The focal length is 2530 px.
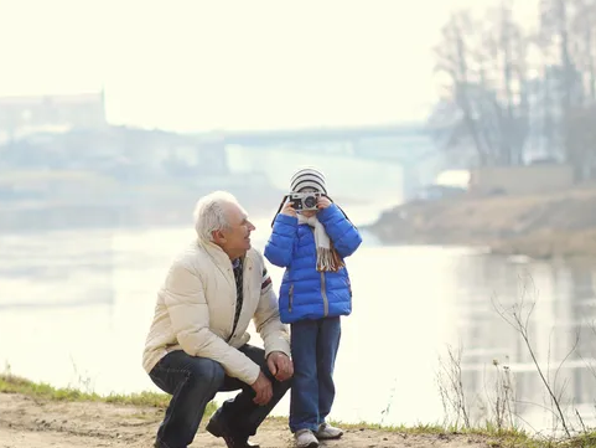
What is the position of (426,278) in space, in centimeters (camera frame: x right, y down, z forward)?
(396, 167, 7753)

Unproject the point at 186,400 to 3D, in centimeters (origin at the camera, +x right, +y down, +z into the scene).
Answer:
(-41, 64, 918)

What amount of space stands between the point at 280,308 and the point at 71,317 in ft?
156

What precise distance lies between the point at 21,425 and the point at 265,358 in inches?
117

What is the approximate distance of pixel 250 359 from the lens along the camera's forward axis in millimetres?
9499

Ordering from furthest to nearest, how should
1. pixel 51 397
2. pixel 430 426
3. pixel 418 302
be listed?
pixel 418 302, pixel 51 397, pixel 430 426

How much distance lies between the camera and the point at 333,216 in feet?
31.4

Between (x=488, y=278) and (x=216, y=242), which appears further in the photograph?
(x=488, y=278)

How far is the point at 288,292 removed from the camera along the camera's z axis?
31.3 feet

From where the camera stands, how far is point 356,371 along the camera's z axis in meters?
33.3

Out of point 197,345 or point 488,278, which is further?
point 488,278

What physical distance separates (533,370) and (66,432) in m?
25.2

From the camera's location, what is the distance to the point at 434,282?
74.7m

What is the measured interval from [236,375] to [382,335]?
37213 millimetres

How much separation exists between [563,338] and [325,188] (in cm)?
3558

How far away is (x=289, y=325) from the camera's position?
10218 mm

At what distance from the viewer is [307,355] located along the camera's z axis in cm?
957

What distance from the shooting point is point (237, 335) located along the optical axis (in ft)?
31.1

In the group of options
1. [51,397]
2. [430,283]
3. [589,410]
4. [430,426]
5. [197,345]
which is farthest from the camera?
[430,283]

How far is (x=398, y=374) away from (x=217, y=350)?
23633mm

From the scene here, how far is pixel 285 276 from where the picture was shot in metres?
9.60

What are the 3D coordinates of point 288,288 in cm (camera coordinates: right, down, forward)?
(-4, 24, 955)
